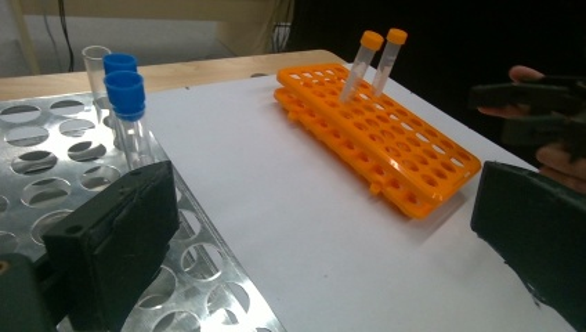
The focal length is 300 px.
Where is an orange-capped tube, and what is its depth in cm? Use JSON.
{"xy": [371, 40], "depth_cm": 30.1}
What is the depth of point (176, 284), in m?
0.130
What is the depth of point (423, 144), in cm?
33.3
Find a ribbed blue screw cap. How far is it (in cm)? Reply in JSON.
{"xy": [123, 82], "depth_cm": 14.0}
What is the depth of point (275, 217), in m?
0.265
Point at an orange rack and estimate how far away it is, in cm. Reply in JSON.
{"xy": [416, 168], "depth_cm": 29.8}
